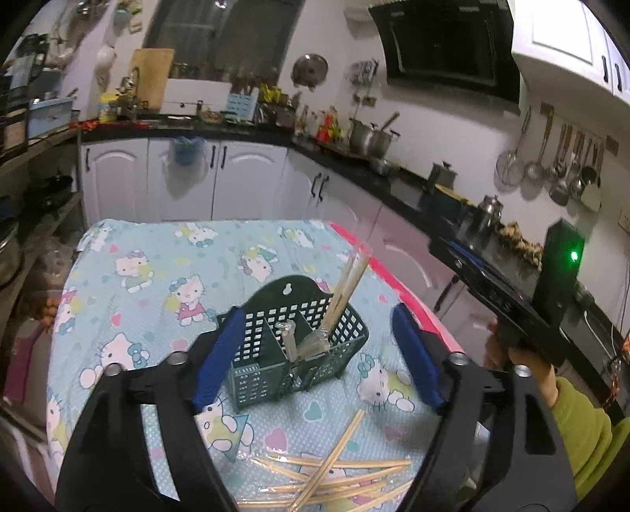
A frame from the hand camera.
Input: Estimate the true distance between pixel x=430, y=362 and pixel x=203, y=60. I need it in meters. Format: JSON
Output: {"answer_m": 2.069}
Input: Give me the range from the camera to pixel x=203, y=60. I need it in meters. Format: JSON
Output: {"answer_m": 1.248}
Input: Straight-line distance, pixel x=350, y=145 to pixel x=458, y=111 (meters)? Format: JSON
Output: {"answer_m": 0.649}
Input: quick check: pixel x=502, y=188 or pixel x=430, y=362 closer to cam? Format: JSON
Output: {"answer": "pixel x=430, y=362"}
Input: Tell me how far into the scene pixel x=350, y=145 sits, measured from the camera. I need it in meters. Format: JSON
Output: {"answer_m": 1.217}
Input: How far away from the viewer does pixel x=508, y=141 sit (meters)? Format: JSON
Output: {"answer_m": 0.766}
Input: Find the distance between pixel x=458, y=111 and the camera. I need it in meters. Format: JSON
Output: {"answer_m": 0.964}
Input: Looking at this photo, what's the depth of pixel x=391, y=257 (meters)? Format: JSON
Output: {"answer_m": 0.784}
